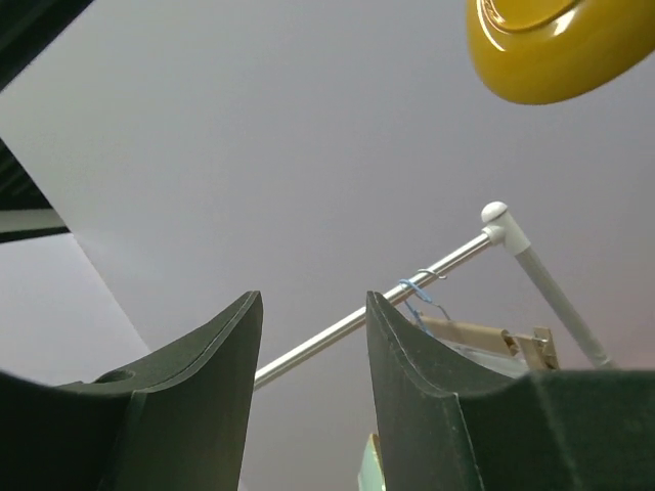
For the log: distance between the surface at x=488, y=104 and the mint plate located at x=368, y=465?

about 54.9 cm

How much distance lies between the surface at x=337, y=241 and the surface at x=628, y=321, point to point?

about 49.1 cm

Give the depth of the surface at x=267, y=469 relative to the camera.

about 79.7 cm

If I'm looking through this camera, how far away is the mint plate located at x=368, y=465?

about 31.6 cm

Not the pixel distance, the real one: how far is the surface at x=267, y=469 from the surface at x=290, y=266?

about 42.0 cm

